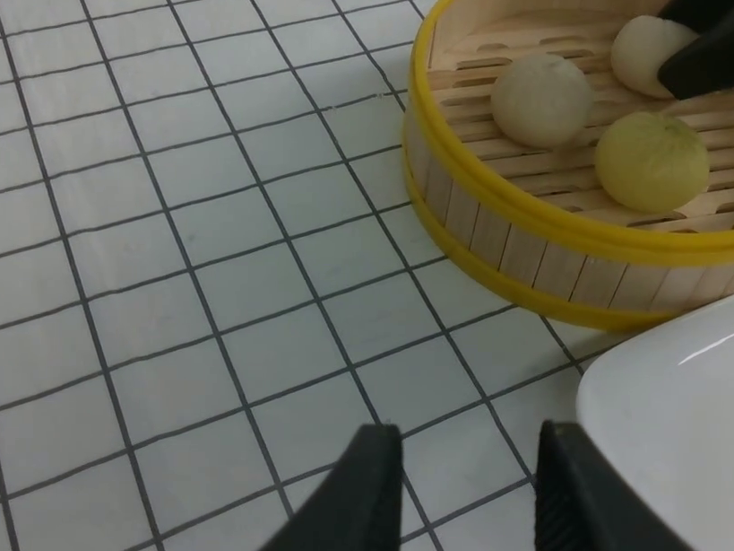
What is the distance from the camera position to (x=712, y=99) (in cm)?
43.5

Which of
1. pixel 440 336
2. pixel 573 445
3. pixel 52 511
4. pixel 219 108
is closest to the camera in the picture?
pixel 573 445

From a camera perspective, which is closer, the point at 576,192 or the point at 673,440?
the point at 673,440

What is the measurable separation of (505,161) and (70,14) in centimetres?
28.8

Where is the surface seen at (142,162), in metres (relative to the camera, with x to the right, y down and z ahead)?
(-0.117, -0.059, 0.438)

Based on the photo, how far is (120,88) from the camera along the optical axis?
47.2 centimetres

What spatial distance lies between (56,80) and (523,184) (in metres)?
0.271

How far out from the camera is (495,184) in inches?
13.82

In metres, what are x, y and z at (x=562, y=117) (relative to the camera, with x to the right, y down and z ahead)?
(0.098, -0.079, 0.399)

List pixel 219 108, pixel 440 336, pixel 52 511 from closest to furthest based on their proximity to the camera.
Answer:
1. pixel 52 511
2. pixel 440 336
3. pixel 219 108

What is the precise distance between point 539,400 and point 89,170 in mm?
257

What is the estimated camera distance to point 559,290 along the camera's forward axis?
0.369 meters

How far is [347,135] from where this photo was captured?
452 mm

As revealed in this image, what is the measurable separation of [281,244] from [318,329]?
5.4cm

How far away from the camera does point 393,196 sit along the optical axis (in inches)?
16.76

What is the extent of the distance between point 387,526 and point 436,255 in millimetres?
312

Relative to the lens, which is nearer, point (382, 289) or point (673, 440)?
point (673, 440)

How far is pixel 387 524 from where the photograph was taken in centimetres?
9.6

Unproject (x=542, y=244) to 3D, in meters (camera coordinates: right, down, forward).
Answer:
(0.078, -0.014, 0.352)

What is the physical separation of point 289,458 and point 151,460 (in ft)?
0.181

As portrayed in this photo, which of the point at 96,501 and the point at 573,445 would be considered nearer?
the point at 573,445

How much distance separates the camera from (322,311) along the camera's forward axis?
382mm

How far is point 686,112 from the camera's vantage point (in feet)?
1.405
